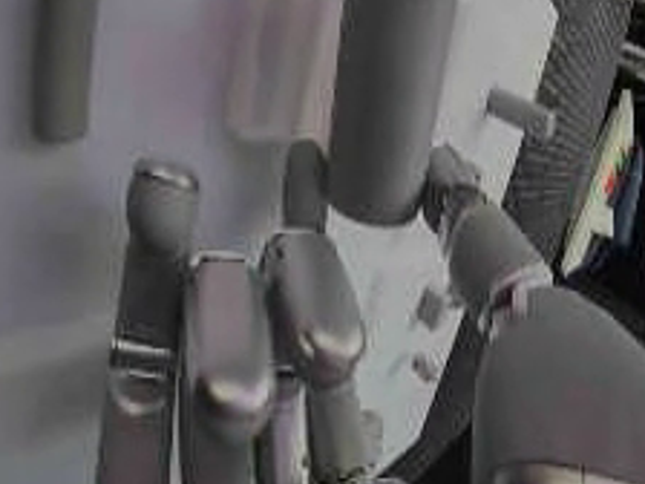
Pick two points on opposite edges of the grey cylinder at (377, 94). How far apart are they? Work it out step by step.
Actual span ~ 3.2 cm
Endpoints: (335, 89), (438, 103)
Span in pixels = sqrt((438 - 335)**2 + (103 - 89)**2) = 104 px
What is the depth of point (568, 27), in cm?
32.5
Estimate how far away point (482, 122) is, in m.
0.250
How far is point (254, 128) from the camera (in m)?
0.121
